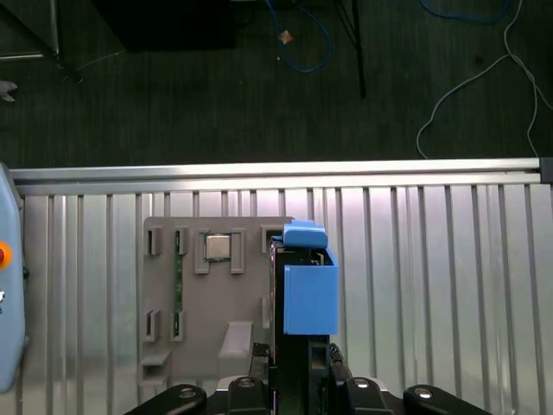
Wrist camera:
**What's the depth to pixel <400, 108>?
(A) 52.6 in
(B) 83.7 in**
A

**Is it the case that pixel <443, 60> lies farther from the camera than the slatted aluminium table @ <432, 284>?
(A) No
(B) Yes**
B

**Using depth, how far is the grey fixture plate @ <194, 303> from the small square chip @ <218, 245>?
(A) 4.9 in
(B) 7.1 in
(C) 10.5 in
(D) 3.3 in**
D

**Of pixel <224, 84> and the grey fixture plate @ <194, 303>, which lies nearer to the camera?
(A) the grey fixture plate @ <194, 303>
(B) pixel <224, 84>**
A

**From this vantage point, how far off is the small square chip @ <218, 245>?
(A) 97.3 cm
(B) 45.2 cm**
B

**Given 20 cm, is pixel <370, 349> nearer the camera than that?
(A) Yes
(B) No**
B

